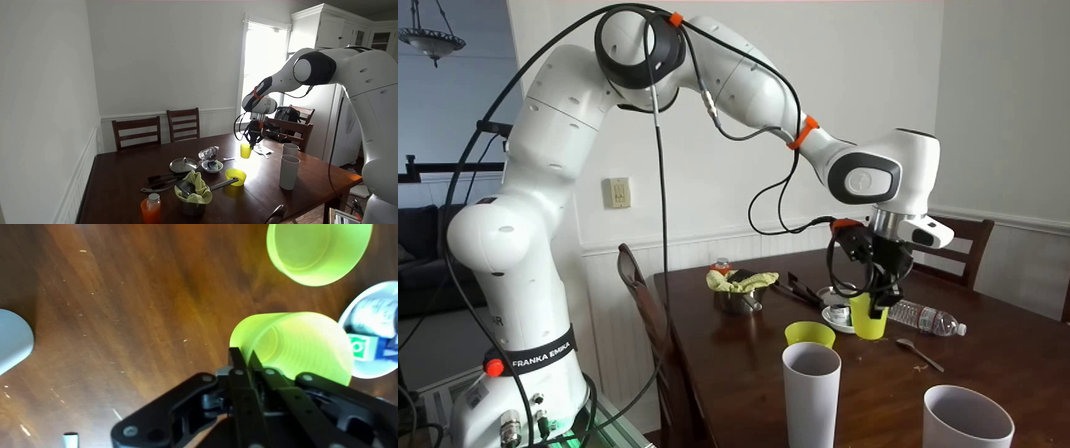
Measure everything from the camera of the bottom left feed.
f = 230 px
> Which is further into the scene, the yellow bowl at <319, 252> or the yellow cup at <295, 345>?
yellow bowl
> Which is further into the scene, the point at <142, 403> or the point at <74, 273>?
point at <142, 403>
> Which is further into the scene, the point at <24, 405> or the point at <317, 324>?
point at <24, 405>
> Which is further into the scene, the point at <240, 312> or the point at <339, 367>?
point at <240, 312>
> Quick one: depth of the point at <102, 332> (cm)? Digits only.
30.6
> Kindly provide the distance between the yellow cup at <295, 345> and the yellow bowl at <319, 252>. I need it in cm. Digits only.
18.3
